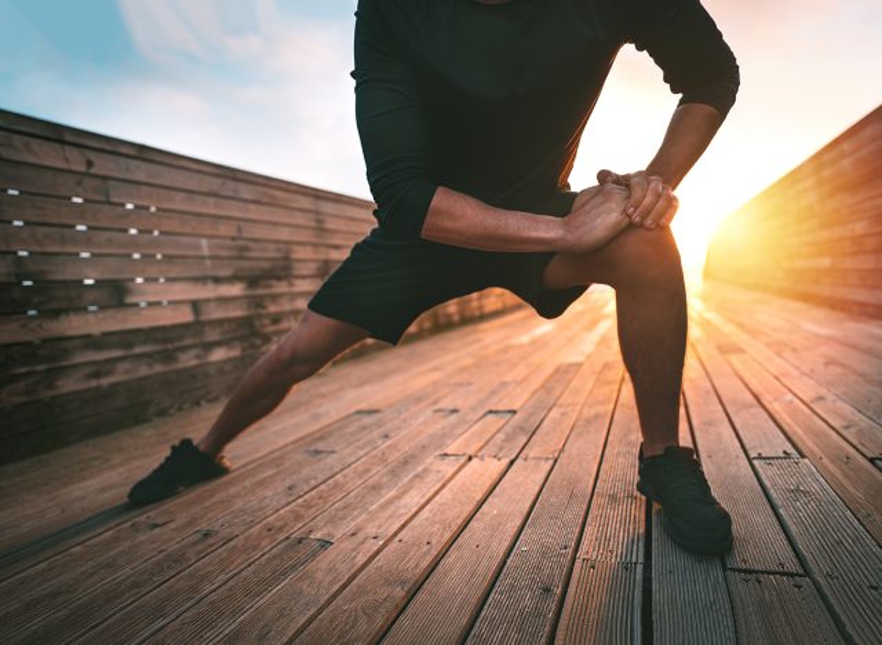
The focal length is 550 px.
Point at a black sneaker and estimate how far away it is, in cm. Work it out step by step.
Pixel: (685, 500)
Edges: (641, 444), (721, 553)
Size in the image = √((721 − 641)² + (553 − 444)²) = 135 px
Actual size ≈ 19.3 cm
Distance = focal length × actual size ÷ size in the image = 550 × 19.3 ÷ 135 = 78.6 cm
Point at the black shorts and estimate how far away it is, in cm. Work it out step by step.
Pixel: (432, 280)
Edges: (310, 299), (586, 285)
Size in the image = √((586 − 310)² + (299 − 285)²) = 276 px
Actual size ≈ 48.8 cm
Distance = focal length × actual size ÷ size in the image = 550 × 48.8 ÷ 276 = 97.2 cm
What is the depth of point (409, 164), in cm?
80.1
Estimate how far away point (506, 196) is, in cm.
92.8
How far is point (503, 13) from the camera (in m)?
0.829
